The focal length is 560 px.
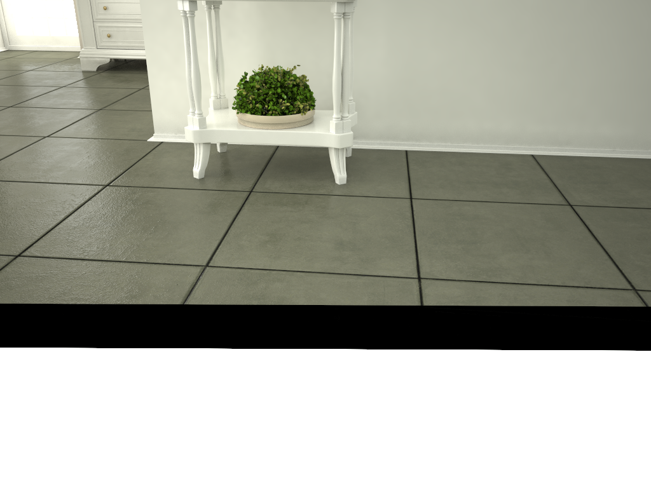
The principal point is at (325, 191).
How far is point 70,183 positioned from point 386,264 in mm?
1363

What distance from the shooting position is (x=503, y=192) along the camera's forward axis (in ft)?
7.16

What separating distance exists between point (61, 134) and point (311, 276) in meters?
1.94

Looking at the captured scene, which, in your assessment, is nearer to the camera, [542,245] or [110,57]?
[542,245]

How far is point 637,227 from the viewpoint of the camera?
6.24 feet

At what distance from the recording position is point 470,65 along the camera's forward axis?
8.31 ft

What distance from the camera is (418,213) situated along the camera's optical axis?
199cm

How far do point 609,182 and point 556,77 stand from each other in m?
0.53

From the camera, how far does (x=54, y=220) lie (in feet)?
6.34

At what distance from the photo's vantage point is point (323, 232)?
1850 millimetres

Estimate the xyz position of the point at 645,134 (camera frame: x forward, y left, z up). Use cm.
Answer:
(257, -146, 26)

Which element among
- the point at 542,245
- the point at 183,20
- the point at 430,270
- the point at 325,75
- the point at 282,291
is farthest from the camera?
the point at 325,75

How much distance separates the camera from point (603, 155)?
8.54 ft

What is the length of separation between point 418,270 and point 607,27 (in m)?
1.55

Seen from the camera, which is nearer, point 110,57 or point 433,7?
point 433,7

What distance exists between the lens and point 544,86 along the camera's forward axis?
2533 mm

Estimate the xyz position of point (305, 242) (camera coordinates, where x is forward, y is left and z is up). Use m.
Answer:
(1.79, 0.06, -0.16)

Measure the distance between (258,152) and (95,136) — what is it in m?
0.90

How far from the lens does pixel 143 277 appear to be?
5.19ft

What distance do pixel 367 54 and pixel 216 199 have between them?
3.27 ft

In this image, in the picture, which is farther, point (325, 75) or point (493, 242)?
point (325, 75)

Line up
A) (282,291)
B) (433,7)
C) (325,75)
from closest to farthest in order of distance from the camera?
1. (282,291)
2. (433,7)
3. (325,75)

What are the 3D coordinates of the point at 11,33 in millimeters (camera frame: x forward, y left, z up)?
(5644, 3161, 1586)
